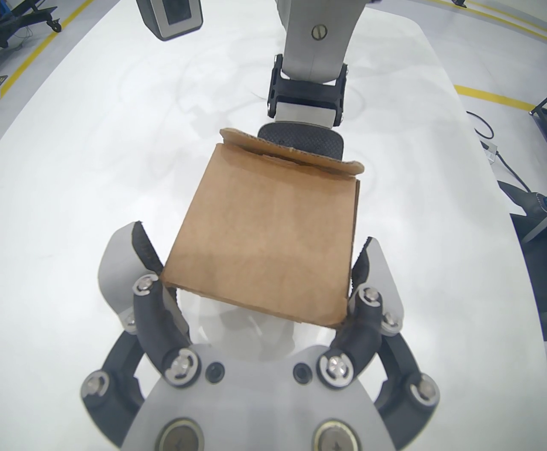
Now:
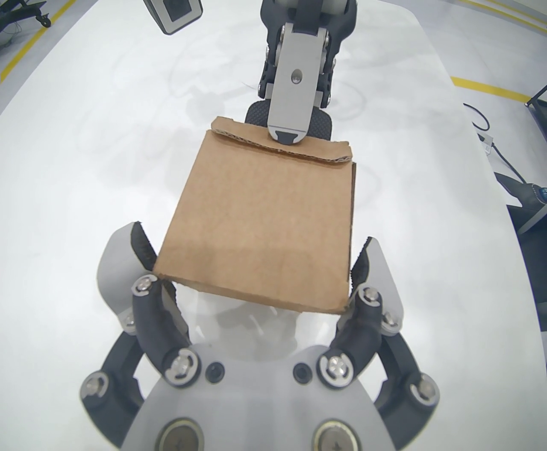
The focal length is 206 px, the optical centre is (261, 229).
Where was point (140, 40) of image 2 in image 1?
[150, 49]
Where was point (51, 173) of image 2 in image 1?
[62, 176]
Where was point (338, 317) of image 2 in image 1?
hidden
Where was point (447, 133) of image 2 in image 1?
[450, 141]
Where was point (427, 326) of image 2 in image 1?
[430, 332]
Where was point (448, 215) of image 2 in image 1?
[451, 222]
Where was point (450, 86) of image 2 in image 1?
[453, 95]
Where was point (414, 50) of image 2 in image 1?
[417, 59]
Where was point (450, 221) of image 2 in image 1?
[453, 228]
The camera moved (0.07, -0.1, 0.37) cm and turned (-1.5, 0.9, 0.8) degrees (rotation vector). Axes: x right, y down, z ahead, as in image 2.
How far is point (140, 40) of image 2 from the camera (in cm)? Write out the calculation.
Match in image 1: (150, 49)
Lens distortion: too large to triangulate
Depth by eye: about 26.2 cm
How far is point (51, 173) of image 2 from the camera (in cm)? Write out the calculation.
Match in image 1: (62, 176)
Lens distortion: too large to triangulate
Depth by eye: about 18.1 cm
